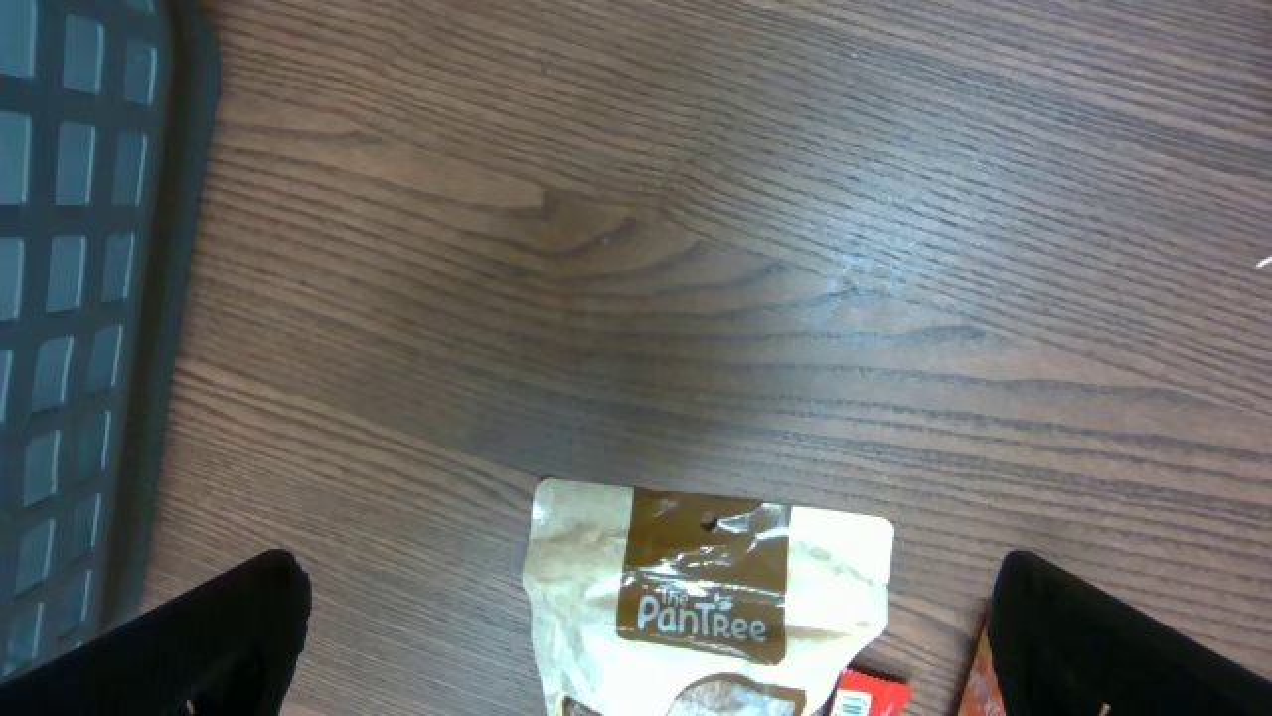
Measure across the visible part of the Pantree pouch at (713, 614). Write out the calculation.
Actual size ≈ 15.3 cm
Edges: (529, 595), (881, 632)
Apparent size = √((881 - 529)² + (632 - 595)²) = 354 px
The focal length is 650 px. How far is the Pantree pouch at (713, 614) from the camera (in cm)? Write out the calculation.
Distance = focal length × actual size / apparent size = 650 × 15.3 / 354 = 28.1 cm
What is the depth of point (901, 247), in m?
0.258
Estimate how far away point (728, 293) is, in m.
0.268
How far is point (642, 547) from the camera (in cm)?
27.8
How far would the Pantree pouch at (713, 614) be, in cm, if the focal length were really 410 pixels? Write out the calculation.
Distance = focal length × actual size / apparent size = 410 × 15.3 / 354 = 17.7 cm
